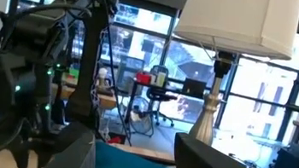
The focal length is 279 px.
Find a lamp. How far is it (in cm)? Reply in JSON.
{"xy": [244, 0], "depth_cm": 50.7}
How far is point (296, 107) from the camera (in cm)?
393.5
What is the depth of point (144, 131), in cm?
405.2
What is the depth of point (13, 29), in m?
0.421
